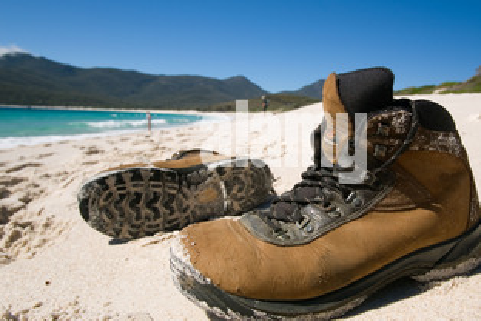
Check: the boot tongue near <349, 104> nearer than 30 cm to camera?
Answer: nope
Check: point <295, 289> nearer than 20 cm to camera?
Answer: nope
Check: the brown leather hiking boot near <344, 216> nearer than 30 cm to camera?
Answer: nope
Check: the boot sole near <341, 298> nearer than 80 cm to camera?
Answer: yep
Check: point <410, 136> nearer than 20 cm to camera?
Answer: nope
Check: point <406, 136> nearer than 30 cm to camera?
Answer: nope
